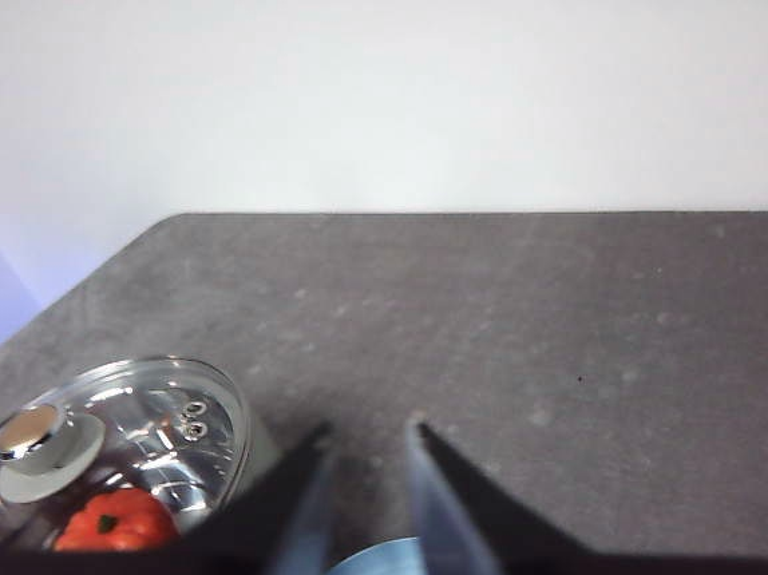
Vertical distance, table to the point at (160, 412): 11.0 cm
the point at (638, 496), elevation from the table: 0.0 cm
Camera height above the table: 40.4 cm
